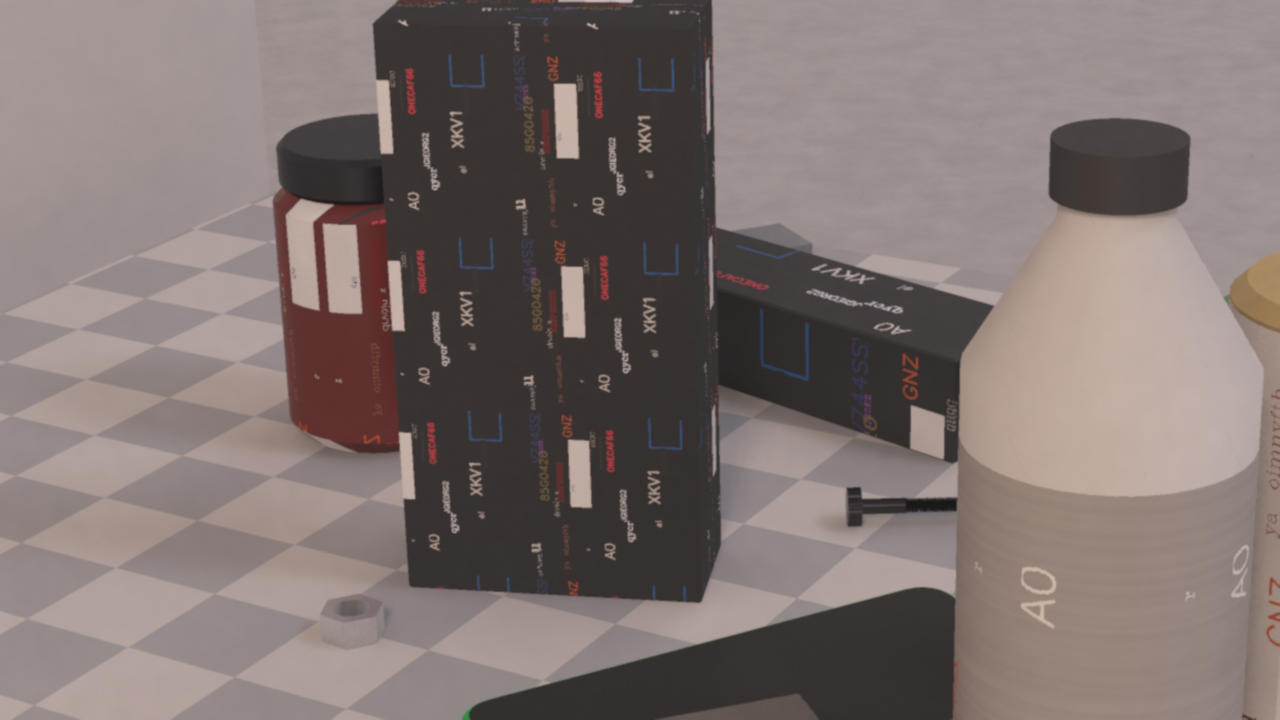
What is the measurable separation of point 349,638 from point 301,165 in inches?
6.81

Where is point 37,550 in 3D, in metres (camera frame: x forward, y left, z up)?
(0.792, 0.184, -0.058)

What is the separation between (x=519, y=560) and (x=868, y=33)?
10.940 feet

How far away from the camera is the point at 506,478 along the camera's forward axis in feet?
2.436

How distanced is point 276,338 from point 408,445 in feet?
0.749

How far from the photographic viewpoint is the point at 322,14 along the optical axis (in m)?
4.228

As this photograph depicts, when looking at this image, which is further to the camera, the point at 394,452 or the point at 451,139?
the point at 394,452

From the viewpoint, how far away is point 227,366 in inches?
36.77

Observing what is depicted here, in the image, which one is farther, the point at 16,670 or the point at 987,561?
the point at 16,670

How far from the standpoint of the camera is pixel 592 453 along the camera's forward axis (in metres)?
0.735

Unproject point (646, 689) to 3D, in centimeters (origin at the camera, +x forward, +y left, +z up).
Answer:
(68.2, -0.2, -8.6)

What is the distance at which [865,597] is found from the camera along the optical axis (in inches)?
29.43

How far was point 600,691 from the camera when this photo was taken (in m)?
0.682

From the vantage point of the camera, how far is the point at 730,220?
3.167 metres

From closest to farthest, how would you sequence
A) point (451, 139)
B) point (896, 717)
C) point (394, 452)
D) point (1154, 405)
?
point (1154, 405) → point (896, 717) → point (451, 139) → point (394, 452)

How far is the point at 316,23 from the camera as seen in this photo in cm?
417.2

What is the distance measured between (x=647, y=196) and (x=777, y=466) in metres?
0.160
